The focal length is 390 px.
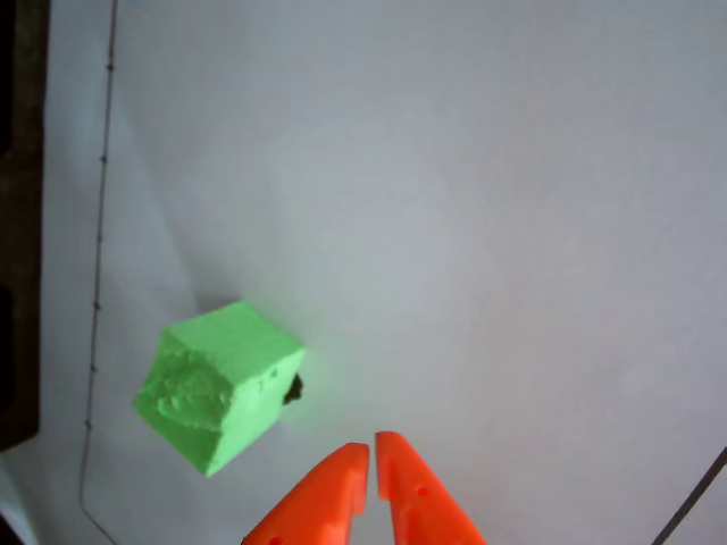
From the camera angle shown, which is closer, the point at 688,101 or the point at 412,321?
the point at 688,101

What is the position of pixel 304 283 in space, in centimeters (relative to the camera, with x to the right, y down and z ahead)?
(-1.9, 0.2, 13.0)

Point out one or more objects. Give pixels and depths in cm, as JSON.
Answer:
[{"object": "dark strip", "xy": [21, 227], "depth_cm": 18.0}, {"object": "block", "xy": [217, 385], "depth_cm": 10.8}]

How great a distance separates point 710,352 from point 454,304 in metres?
0.057

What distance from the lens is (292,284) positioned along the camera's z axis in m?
0.132

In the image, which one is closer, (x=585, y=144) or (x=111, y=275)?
(x=585, y=144)

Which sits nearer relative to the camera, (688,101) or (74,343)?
(688,101)

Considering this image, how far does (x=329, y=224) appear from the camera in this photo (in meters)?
0.122

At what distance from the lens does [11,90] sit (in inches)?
6.36

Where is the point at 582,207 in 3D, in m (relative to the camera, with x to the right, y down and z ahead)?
(0.051, -0.016, 0.092)

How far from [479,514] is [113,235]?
6.86 inches

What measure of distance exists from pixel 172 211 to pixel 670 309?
15.8cm

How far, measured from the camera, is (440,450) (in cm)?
11.8

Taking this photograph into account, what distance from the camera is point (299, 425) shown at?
0.140 metres

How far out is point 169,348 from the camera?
0.114 metres

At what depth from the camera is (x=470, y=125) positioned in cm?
10.0

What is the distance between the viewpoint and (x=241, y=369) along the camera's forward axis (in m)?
0.112

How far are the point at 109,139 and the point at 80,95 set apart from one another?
0.026m
